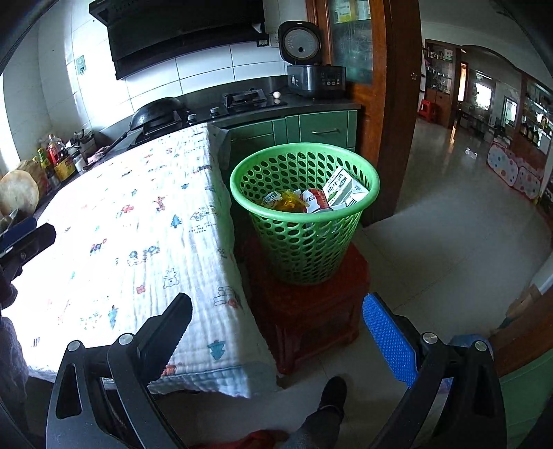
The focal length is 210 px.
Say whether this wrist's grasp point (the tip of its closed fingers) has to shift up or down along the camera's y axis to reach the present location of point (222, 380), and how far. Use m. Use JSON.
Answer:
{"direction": "down", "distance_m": 0.086}

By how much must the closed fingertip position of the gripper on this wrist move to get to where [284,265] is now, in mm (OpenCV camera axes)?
(16, 24, 298)

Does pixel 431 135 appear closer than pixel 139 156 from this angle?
No

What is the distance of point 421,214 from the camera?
134.5 centimetres

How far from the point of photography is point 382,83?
2.270 feet

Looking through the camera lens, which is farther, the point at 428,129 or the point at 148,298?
the point at 428,129

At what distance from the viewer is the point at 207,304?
0.185 m

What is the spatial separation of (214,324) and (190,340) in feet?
0.088

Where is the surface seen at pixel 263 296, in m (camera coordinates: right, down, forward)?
(-0.030, 0.146, 0.497)

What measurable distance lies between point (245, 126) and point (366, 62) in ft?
2.387

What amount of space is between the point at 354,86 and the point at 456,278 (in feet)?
4.142

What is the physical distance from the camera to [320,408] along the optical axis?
568 millimetres

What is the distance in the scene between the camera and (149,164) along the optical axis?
0.465 meters

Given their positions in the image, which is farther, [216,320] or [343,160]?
[343,160]

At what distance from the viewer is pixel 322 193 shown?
0.416 meters

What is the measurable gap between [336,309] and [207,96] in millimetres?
1287

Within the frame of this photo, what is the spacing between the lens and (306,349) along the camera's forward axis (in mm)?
666

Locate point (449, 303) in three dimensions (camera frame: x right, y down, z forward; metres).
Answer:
(0.968, 0.378, 0.846)

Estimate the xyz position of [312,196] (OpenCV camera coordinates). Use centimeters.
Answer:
(7.3, -7.6, 41.0)

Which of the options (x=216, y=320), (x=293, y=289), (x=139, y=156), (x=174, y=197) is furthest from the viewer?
(x=139, y=156)

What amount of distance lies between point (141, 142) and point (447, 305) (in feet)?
5.651

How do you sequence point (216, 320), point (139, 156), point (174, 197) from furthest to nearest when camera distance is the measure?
point (139, 156), point (174, 197), point (216, 320)

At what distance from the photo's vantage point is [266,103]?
88.9 cm

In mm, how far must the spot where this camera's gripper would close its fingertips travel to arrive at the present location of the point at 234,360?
77

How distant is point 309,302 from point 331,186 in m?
0.258

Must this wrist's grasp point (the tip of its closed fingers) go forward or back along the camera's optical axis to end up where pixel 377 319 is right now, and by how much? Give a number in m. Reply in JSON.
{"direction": "back", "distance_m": 0.040}

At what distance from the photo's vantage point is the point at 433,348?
0.055 metres
